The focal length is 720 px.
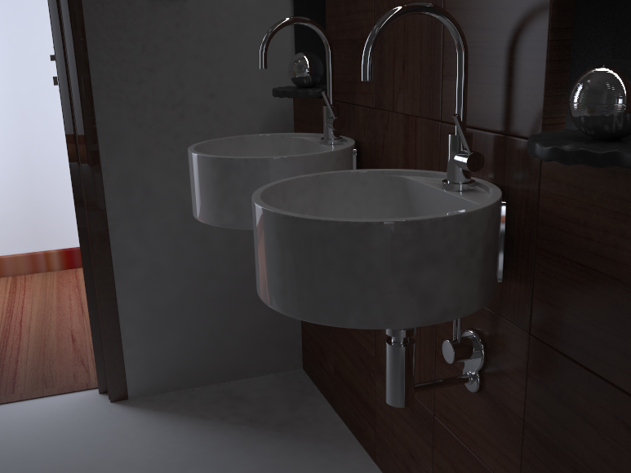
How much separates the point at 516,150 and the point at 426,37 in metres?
0.36

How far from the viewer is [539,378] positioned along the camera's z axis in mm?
1198

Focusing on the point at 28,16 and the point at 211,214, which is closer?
the point at 211,214

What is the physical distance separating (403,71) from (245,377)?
1.31 meters

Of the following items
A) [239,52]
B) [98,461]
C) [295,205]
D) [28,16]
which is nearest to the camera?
[295,205]

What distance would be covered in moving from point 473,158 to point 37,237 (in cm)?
296

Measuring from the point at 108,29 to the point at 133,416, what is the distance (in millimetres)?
1167

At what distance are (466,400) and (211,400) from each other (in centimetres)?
112

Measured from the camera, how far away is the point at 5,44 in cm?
339

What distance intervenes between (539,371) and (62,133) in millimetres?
2968

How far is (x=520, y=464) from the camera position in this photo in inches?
50.4

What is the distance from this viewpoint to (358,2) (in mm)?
1721

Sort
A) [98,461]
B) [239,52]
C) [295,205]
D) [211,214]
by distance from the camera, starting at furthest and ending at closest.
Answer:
[239,52], [98,461], [211,214], [295,205]

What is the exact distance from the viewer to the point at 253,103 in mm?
2244

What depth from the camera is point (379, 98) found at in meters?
1.67

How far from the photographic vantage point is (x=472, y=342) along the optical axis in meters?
1.36

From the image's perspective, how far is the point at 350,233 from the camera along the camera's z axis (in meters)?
1.04

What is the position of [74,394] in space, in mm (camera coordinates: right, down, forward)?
(-810, 531, 2385)

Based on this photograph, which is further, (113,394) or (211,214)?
(113,394)

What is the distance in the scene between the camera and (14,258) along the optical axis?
3610 millimetres

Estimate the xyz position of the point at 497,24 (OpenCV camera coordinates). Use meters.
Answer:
(0.30, -0.35, 1.21)

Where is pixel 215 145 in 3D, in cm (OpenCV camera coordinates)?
(-26, -24, 192)

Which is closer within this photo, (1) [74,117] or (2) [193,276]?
(1) [74,117]
